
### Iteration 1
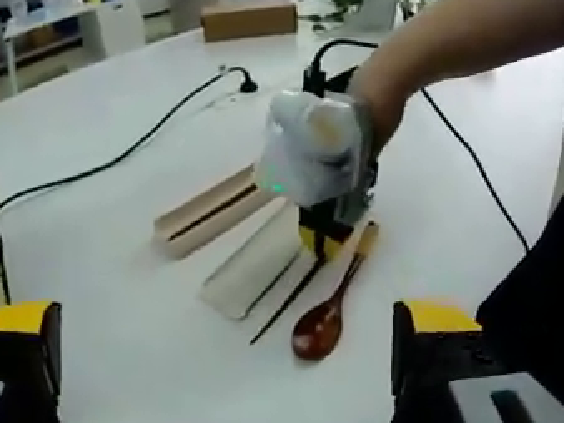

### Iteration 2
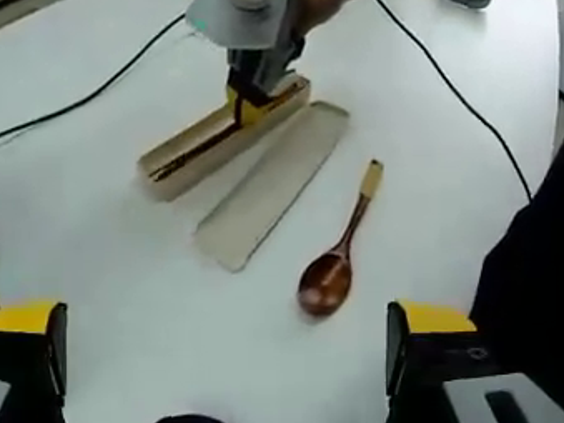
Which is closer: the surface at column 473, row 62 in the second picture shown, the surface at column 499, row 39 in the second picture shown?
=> the surface at column 473, row 62 in the second picture shown
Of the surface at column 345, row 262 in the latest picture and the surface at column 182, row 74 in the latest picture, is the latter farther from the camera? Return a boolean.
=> true

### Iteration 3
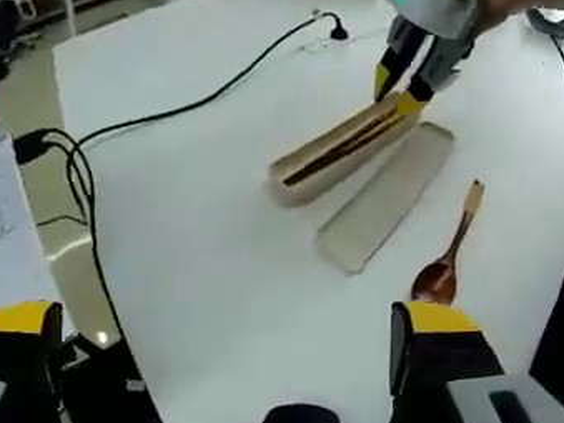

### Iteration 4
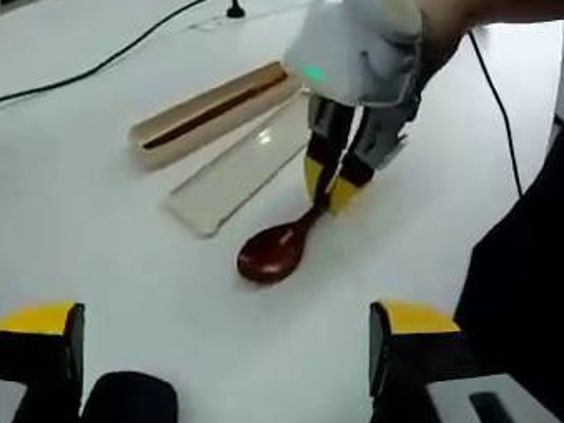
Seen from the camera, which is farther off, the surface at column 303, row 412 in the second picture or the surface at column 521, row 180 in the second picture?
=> the surface at column 521, row 180 in the second picture
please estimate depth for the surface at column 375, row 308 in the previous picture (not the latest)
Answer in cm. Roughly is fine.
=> approximately 28 cm
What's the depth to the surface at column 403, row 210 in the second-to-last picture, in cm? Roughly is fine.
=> approximately 35 cm
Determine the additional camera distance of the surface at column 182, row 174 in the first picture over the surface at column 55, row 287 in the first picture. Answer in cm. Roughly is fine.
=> approximately 15 cm
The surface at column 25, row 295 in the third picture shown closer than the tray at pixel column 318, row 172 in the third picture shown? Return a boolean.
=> true
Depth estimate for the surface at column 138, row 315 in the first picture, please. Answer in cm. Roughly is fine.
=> approximately 32 cm
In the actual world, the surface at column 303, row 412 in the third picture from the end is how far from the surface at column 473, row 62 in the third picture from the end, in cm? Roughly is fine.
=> approximately 59 cm
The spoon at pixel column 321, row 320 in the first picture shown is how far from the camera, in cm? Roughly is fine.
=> approximately 29 cm
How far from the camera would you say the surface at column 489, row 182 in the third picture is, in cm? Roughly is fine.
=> approximately 36 cm
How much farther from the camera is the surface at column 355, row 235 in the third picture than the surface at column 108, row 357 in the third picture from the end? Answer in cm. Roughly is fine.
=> 9 cm
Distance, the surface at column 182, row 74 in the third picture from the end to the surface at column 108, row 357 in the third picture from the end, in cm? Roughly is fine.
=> approximately 40 cm
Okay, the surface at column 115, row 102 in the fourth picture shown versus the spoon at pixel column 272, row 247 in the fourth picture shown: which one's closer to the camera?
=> the spoon at pixel column 272, row 247 in the fourth picture shown
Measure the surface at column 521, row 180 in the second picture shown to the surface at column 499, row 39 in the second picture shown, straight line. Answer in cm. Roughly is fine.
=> approximately 45 cm
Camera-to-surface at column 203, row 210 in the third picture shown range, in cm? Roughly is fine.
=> approximately 37 cm
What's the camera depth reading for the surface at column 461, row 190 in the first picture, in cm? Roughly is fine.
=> approximately 42 cm
